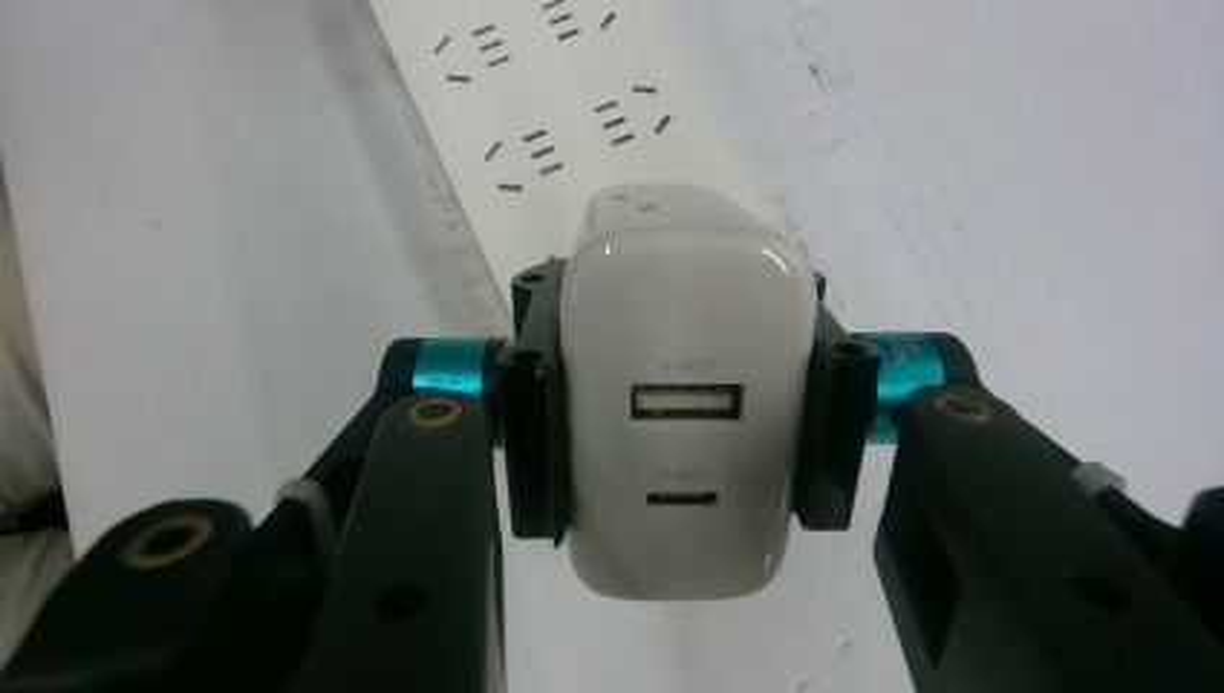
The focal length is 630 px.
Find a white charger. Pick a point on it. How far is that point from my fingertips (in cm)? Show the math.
Where the fingertips would meet: pixel (660, 382), depth ≈ 11.2 cm
White charger: pixel (691, 298), depth ≈ 7.9 cm
Ahead = object depth - fingertip depth = 7.9 - 11.2 = -3.3 cm
Right of the fingertips ≈ 0.1 cm
Down from the fingertips ≈ -1.2 cm
Straight-line distance = √(ahead² + right² + down²) = √((-3.3)² + 0.1² + (-1.2)²) = 3.5 cm
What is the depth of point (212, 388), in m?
0.209
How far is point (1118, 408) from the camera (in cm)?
22.2
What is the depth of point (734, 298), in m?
0.079
